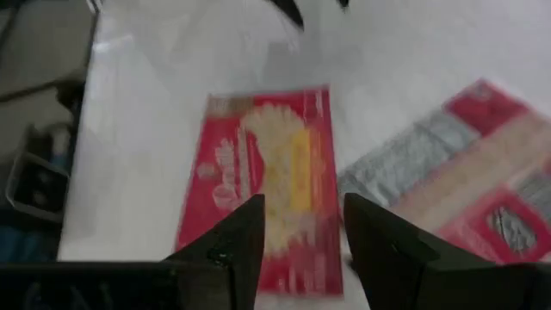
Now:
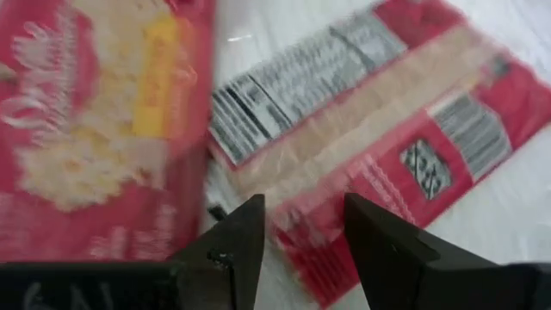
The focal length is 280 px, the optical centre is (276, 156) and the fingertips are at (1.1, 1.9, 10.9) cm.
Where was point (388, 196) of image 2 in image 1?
[481, 249]
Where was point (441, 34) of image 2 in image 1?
[508, 122]
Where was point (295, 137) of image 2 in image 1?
[400, 206]
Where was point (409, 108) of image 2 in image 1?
[489, 181]
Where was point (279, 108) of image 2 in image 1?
[386, 185]
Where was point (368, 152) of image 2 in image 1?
[459, 216]
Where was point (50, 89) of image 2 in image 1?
[238, 181]
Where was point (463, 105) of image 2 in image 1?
[537, 176]
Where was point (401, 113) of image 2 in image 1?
[483, 185]
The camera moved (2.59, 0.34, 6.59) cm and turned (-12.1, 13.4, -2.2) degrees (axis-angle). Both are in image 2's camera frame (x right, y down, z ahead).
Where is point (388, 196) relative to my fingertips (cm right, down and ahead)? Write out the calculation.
Match in image 1: (481, 249)
Lens distortion: small, but the point shifts too little to triangulate reliably
Depth: about 11.4 cm
Right of the camera = (x - centre x) * depth / focal length = (388 - 276) * 11.4 / 280 = 4.6 cm
Down from the camera = (y - centre y) * depth / focal length = (196 - 156) * 11.4 / 280 = 1.6 cm
From the fingertips = (right, down, depth) - fingertips = (4.6, 1.6, 11.4) - (1.1, 1.9, 10.9) = (3.5, -0.3, 0.5) cm
Between the fingers? maybe
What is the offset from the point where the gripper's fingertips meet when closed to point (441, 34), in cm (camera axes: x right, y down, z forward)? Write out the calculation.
Match in image 1: (508, 122)
Lens distortion: small
Without the rotation = (508, 122) rotated by (12.1, -13.4, 2.2) degrees = (423, 76)
Shift in y = 76 - 34 = 42 px
Pixels from centre = 76 - 156 = -80 px
Depth = (focal length * move down - pixels from centre * move ahead) / shift = (280 * 0.34 - (-80) * 6.59) / 42 = (95.2 - (-527.2)) / 42 = 622.4 / 42 = 14.8 cm
Right of the camera: about 8.8 cm
Down from the camera: about -6.6 cm
From the fingertips = (right, down, depth) - fingertips = (8.8, -6.6, 14.8) - (1.1, 1.9, 10.9) = (7.7, -8.5, 3.9) cm
Between the fingers? no
